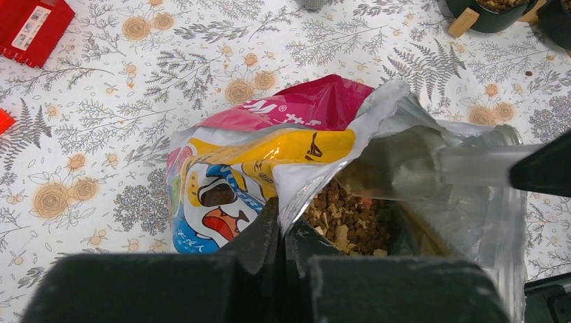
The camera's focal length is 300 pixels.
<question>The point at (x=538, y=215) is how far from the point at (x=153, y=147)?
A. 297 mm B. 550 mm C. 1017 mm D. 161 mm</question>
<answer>B. 550 mm</answer>
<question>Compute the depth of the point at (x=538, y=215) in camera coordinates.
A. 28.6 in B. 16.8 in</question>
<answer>B. 16.8 in</answer>
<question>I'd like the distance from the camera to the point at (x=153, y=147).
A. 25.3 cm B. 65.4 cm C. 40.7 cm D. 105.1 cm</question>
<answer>C. 40.7 cm</answer>
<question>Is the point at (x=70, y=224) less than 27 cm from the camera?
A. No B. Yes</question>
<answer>A. No</answer>
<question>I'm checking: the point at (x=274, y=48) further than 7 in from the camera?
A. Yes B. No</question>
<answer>A. Yes</answer>
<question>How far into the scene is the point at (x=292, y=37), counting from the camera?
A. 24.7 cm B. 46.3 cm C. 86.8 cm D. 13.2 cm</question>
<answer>B. 46.3 cm</answer>
